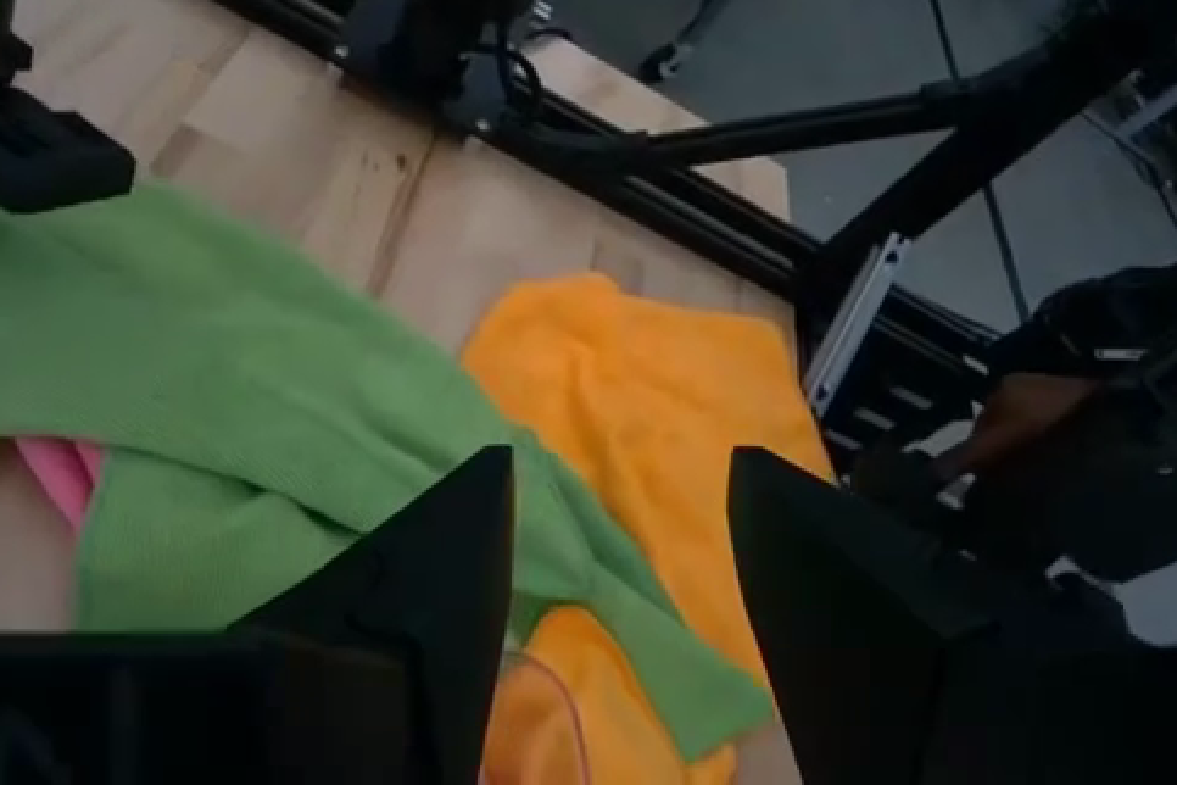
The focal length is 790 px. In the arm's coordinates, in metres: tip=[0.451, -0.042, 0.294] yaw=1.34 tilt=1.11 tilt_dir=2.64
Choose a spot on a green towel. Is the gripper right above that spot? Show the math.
Green towel: at (123, 325)
Spot straight below the gripper: below the picture
Error right in the picture: about -0.110 m
Error up in the picture: about 0.195 m
Picture right, in the arm's axes = (cos(yaw), sin(yaw)) = (cos(1.34), sin(1.34)) = (0.229, 0.973)
Picture up, in the arm's axes = (-sin(yaw), cos(yaw)) = (-0.973, 0.229)
Move = error right * picture right + error up * picture up = -0.110 * (0.229, 0.973) + 0.195 * (-0.973, 0.229) = (-0.215, -0.062) m
Goal = tip + move = (0.451, -0.042) + (-0.215, -0.062) = (0.236, -0.104) m
Distance to move = sqrt((-0.215)^2 + (-0.062)^2) = 0.224 m
Lined up (within 0.02 m)? 0.224 >= 0.02, so no
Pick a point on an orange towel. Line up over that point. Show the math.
Orange towel: at (646, 383)
Spot straight below the gripper: below the picture
Error right in the picture: about 0.194 m
Error up in the picture: about 0.272 m
Picture right, in the arm's axes = (cos(yaw), sin(yaw)) = (cos(1.34), sin(1.34)) = (0.229, 0.973)
Picture up, in the arm's axes = (-sin(yaw), cos(yaw)) = (-0.973, 0.229)
Move = error right * picture right + error up * picture up = 0.194 * (0.229, 0.973) + 0.272 * (-0.973, 0.229) = (-0.220, 0.251) m
Goal = tip + move = (0.451, -0.042) + (-0.220, 0.251) = (0.231, 0.209) m
Distance to move = sqrt((-0.220)^2 + 0.251^2) = 0.334 m
Already lined up (within 0.02 m)? 0.334 >= 0.02, so no
